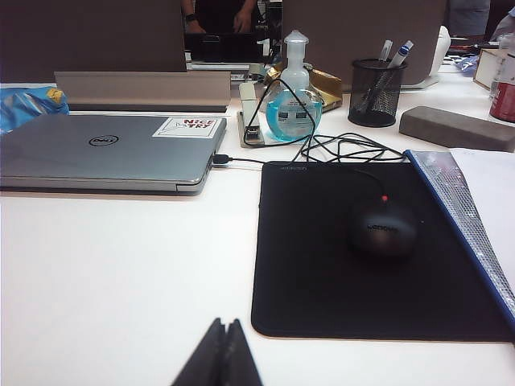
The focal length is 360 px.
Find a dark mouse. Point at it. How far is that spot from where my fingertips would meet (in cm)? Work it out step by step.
Where the fingertips would meet: pixel (227, 334), depth ≈ 9.6 cm
Dark mouse: pixel (381, 229), depth ≈ 33.1 cm
Ahead = object depth − fingertip depth = 33.1 − 9.6 = 23.5 cm
Right of the fingertips ≈ 11.7 cm
Down from the fingertips ≈ -0.3 cm
Straight-line distance = √(ahead² + right² + down²) = √(23.5² + 11.7² + (-0.3)²) = 26.3 cm
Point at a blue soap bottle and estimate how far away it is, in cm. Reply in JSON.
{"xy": [290, 124], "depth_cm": 56.7}
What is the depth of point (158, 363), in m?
0.251
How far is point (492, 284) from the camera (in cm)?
30.0
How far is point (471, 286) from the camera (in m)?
0.308
